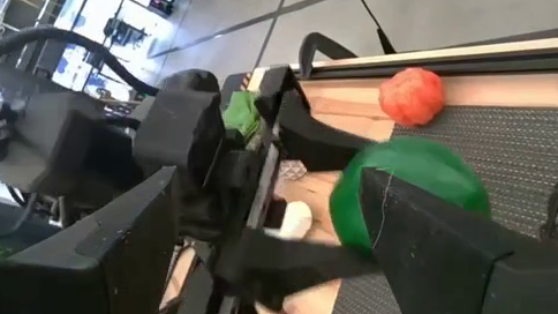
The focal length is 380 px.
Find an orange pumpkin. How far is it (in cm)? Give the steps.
Location: (412, 95)
Opposite edges: (411, 68), (411, 125)
Size in pixels = 125 - 68 = 57 px
Actual size: about 7.0 cm
Distance = focal length * actual size / size in pixels = 380 * 7.0 / 57 = 46.7 cm
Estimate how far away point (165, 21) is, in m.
5.803
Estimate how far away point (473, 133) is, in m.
0.420
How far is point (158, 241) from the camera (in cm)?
8.3
